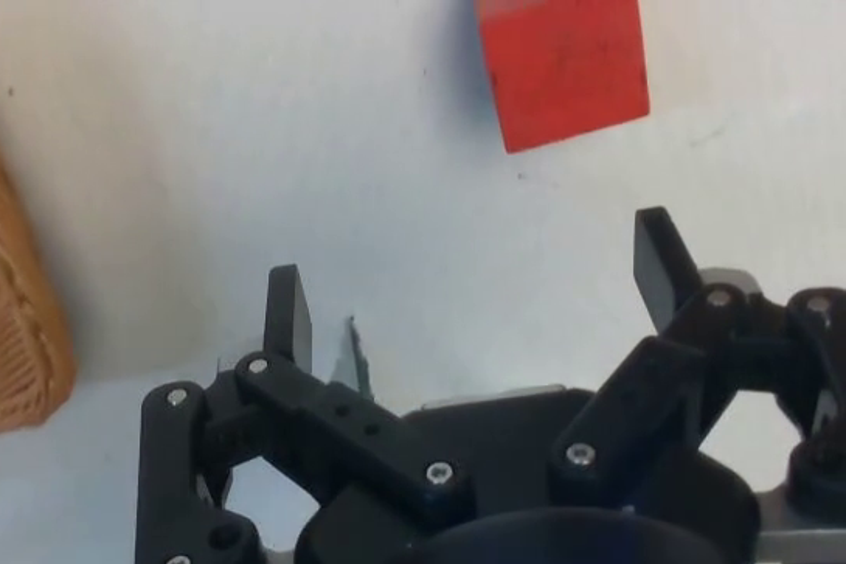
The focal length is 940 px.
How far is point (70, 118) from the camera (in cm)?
37.7
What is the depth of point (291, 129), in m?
0.378
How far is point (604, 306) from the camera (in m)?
0.430
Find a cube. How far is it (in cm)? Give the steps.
Pixel: (565, 66)
Edge pixels: (489, 77), (645, 56)
Span in pixels = √((645 - 489)² + (77 - 56)²) = 157 px
Physical span ≈ 5.0 cm
Depth = focal length · physical span / span in pixels = 940 · 5.0 / 157 = 29.9 cm
